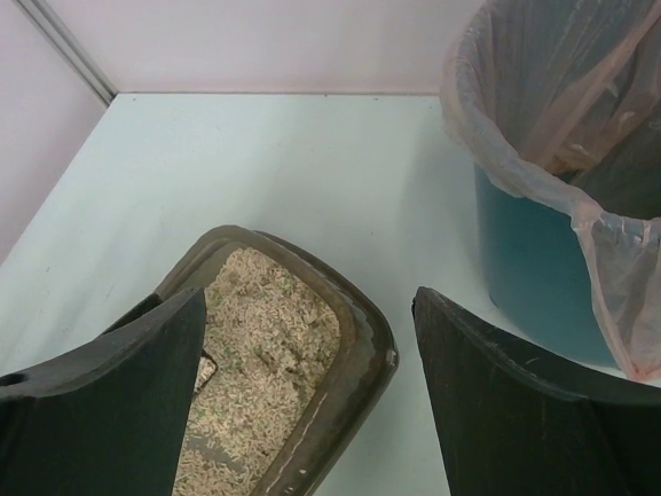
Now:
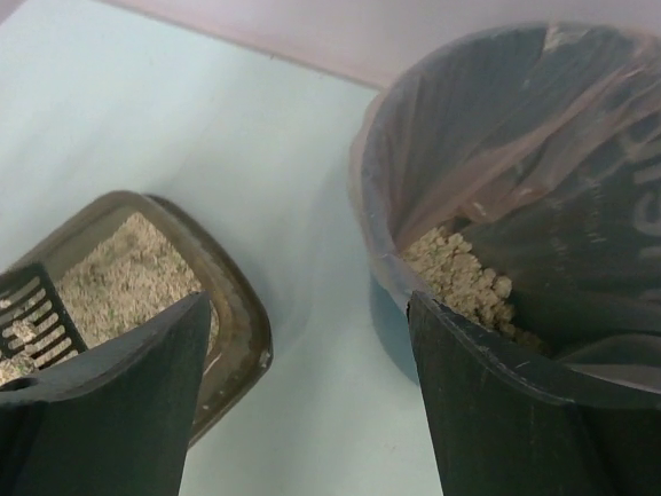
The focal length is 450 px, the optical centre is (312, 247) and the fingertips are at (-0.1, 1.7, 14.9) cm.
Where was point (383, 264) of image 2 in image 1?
[510, 168]
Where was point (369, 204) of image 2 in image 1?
[477, 124]
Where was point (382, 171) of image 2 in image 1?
[479, 98]
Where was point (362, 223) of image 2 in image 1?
[474, 143]
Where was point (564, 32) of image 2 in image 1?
out of view
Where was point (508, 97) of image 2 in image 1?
[582, 19]
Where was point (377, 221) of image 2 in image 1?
[490, 134]
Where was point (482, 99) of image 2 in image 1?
[555, 28]
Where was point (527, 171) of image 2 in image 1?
[623, 92]
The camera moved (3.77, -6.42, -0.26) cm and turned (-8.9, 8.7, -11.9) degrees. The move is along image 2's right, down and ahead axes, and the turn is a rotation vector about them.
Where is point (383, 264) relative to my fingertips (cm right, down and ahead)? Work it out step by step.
Match in image 1: (510, 168)
Lens distortion: small
Corrected for the turn = (510, 168) rotated by (8.9, -8.7, 11.9) degrees = (457, 136)
Disparity in y = 136 - 264 = -128 px
Pixels from centre = 136 - 247 = -111 px
Depth = (focal length * move down - pixels from centre * move ahead) / disparity = (450 * (-6.42) - (-111) * (-0.26)) / (-128) = (-2889 - 28.86) / (-128) = -2917.86 / (-128) = 22.8 cm
Right of the camera = (x - centre x) * depth / focal length = (383 - 312) * 22.8 / 450 = 3.6 cm
Down from the camera = (y - centre y) * depth / focal length = (264 - 247) * 22.8 / 450 = 0.9 cm
From the fingertips = (right, down, depth) - fingertips = (3.6, 0.9, 22.8) - (-0.1, 1.7, 14.9) = (3.7, -0.8, 7.9) cm
Between the fingers? no
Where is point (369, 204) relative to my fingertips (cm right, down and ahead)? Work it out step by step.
Match in image 1: (477, 124)
Lens distortion: small
Corrected for the turn = (477, 124) rotated by (8.9, -8.7, 11.9) degrees = (438, 84)
Disparity in y = 84 - 204 = -120 px
Pixels from centre = 84 - 247 = -163 px
Depth = (focal length * move down - pixels from centre * move ahead) / disparity = (450 * (-6.42) - (-163) * (-0.26)) / (-120) = (-2889 - 42.38) / (-120) = -2931.38 / (-120) = 24.4 cm
Right of the camera = (x - centre x) * depth / focal length = (369 - 312) * 24.4 / 450 = 3.1 cm
Down from the camera = (y - centre y) * depth / focal length = (204 - 247) * 24.4 / 450 = -2.3 cm
From the fingertips = (right, down, depth) - fingertips = (3.1, -2.3, 24.4) - (-0.1, 1.7, 14.9) = (3.2, -4.0, 9.5) cm
Between the fingers? no
